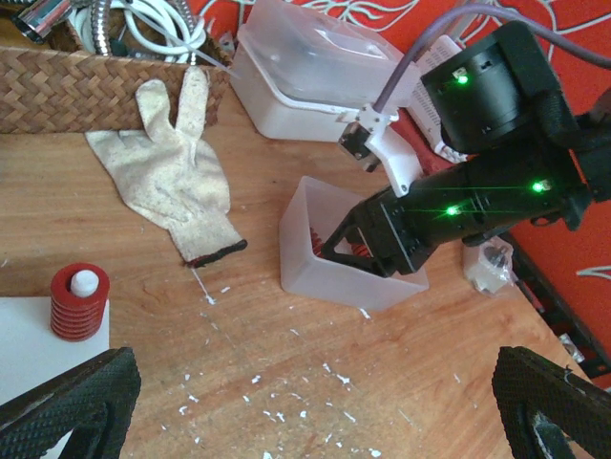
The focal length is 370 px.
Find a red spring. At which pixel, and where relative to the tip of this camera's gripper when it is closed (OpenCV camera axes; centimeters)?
(79, 301), offset (-13.4, 0.5, 11.7)

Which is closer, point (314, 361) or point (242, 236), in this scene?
point (314, 361)

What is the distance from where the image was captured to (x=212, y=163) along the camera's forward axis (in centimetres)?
41.9

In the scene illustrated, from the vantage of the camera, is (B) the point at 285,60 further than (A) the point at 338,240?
Yes

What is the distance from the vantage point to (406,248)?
29.2 cm

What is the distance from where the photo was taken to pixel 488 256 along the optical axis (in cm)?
57.6

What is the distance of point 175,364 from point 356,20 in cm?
64.3

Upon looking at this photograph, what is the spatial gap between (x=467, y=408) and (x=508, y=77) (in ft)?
1.144

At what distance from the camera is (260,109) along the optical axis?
506 millimetres

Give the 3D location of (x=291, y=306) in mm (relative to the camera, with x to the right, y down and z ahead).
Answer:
(-20, 72, 372)

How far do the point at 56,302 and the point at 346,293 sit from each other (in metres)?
0.253

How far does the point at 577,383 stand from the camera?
0.068 metres

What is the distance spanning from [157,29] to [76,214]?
0.671 ft

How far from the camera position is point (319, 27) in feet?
1.654

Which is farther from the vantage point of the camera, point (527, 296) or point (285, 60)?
point (527, 296)

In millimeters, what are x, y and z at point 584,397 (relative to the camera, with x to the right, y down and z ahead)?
(47, 28, 64)

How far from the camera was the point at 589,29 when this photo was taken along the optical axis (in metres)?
0.610

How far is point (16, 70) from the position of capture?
0.927ft
